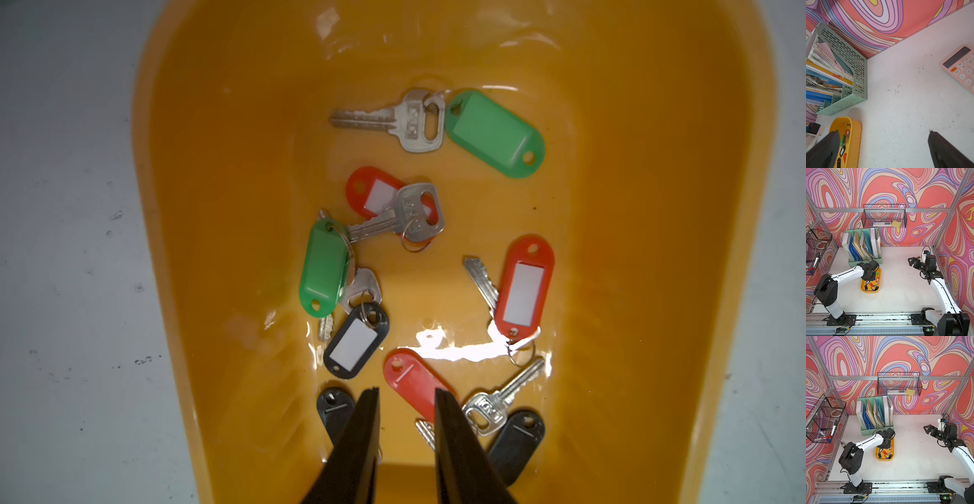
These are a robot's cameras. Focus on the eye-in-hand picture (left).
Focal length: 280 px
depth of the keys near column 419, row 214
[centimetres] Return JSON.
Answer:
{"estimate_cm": 13.8}
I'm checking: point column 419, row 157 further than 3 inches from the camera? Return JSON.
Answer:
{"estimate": true}
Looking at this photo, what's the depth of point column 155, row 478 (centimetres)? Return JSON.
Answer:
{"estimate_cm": 18.8}
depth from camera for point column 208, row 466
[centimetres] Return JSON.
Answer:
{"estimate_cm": 9.9}
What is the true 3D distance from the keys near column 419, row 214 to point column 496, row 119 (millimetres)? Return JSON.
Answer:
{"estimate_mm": 52}
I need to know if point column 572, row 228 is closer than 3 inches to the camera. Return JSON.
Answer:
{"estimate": false}
